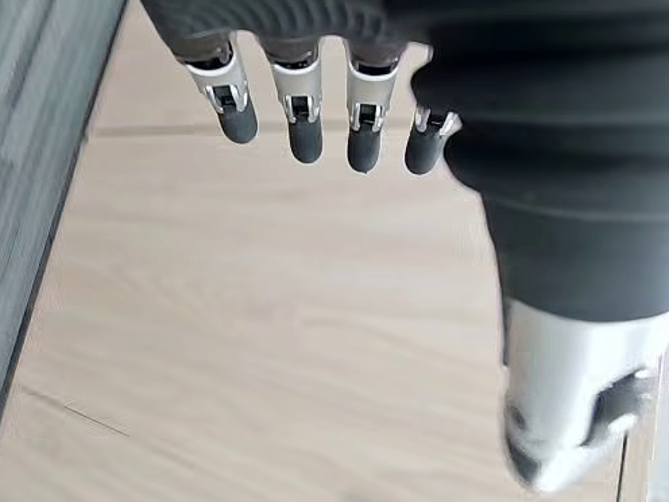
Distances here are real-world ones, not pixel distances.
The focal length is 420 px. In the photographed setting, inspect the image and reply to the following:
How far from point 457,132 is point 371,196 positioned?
0.390m

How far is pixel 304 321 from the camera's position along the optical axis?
455mm

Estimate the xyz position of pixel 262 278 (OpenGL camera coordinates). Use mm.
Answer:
(-84, -33, -491)

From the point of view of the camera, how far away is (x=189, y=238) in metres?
0.553

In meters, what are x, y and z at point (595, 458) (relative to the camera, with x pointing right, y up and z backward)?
(0.058, -0.046, -0.091)

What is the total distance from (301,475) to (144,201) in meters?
0.423

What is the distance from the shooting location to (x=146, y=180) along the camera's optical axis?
614mm

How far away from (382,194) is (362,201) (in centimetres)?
2.3

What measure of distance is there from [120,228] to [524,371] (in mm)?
637

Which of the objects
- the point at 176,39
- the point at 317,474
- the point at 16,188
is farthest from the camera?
the point at 16,188

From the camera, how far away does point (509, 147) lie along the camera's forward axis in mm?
62

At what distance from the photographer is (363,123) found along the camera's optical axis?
6.36 inches

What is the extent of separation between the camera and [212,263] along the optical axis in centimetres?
52.8

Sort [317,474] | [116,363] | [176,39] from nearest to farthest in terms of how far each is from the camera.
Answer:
[176,39], [317,474], [116,363]

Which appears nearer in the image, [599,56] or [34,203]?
[599,56]

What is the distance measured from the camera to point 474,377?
1.229 ft

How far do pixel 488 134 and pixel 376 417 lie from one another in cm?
38.2

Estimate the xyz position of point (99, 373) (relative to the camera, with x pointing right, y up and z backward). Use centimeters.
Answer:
(-31.8, -16.6, -56.6)

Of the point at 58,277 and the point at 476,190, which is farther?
the point at 58,277

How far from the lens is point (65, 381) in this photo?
23.25 inches

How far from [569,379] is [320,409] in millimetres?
384

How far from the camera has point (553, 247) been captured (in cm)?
6.2

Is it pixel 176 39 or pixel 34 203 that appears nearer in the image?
pixel 176 39
